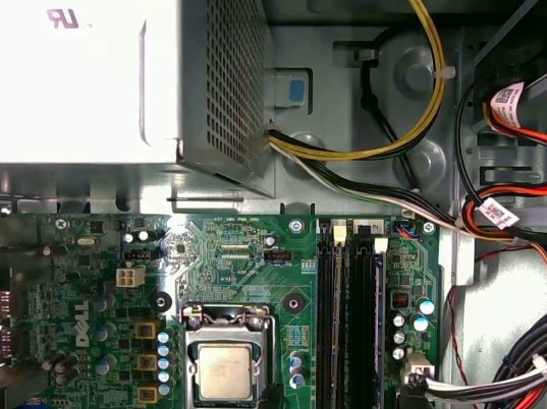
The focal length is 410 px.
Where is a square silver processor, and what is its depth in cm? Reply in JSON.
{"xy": [224, 368], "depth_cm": 22.2}
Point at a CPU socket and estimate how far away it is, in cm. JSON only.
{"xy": [229, 337], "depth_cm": 22.2}
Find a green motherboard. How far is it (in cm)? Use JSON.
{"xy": [111, 322], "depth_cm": 22.8}
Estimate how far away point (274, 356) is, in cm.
22.3
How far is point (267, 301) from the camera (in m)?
0.226
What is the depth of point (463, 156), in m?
0.225
